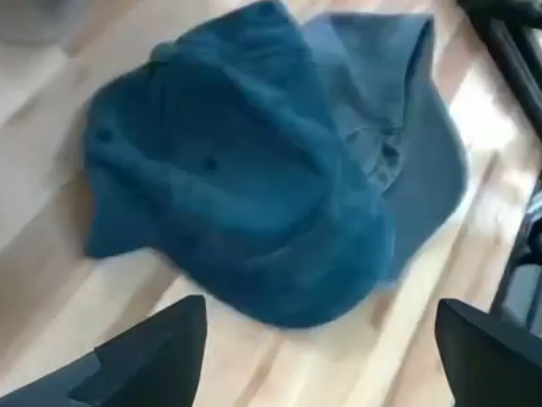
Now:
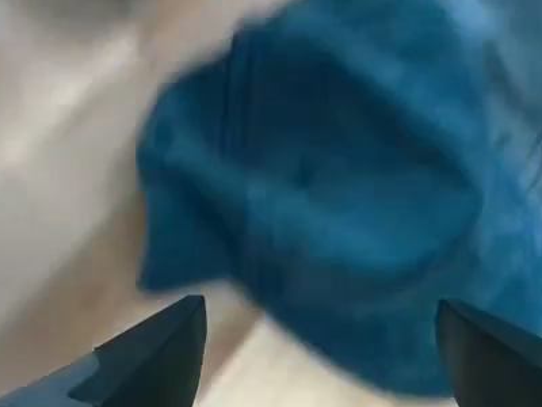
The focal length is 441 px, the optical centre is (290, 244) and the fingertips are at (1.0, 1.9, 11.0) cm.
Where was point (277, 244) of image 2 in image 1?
[193, 219]
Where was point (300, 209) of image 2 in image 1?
[208, 192]
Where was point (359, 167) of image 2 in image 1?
[249, 160]
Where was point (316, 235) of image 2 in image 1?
[221, 210]
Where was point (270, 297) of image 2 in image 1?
[186, 257]
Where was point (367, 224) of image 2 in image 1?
[256, 201]
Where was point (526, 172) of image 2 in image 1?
[368, 161]
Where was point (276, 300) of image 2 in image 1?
[191, 259]
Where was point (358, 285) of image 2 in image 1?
[249, 245]
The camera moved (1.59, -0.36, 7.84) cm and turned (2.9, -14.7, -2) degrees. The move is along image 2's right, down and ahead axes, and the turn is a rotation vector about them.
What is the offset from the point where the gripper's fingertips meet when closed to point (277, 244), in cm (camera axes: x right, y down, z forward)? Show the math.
Match in image 1: (193, 219)
Lens distortion: small
Without the rotation = (193, 219) rotated by (-2.9, 14.7, 2) degrees = (308, 240)
Disparity in x = 308 - 277 = 31 px
Pixels from centre = 308 - 290 = 18 px
Depth = (focal length · move right - pixels from centre · move ahead) / disparity = (441 · 1.59 - 18 · 7.84) / 31 = (701.19 - 141.12) / 31 = 560.07 / 31 = 18.1 cm
Right of the camera = (x - centre x) · depth / focal length = (277 - 290) · 18.1 / 441 = -0.5 cm
Down from the camera = (y - centre y) · depth / focal length = (244 - 244) · 18.1 / 441 = 0.0 cm
Offset = (right, down, depth) - fingertips = (-0.5, 0.0, 18.1) - (1.0, 1.9, 11.0) = (-1.5, -1.9, 7.1) cm
Is that point where the fingertips would close? no
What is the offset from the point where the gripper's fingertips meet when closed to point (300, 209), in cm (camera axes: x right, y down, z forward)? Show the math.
Match in image 1: (208, 192)
Lens distortion: small
Without the rotation = (208, 192) rotated by (-2.9, 14.7, 2) degrees = (324, 214)
Disparity in x = 324 - 300 = 24 px
Pixels from centre = 324 - 290 = 34 px
Depth = (focal length · move right - pixels from centre · move ahead) / disparity = (441 · 1.59 - 34 · 7.84) / 24 = (701.19 - 266.56) / 24 = 434.63 / 24 = 18.1 cm
Right of the camera = (x - centre x) · depth / focal length = (300 - 290) · 18.1 / 441 = 0.4 cm
Down from the camera = (y - centre y) · depth / focal length = (209 - 244) · 18.1 / 441 = -1.4 cm
Offset = (right, down, depth) - fingertips = (0.4, -1.4, 18.1) - (1.0, 1.9, 11.0) = (-0.6, -3.3, 7.1) cm
Is that point where the fingertips would close? no
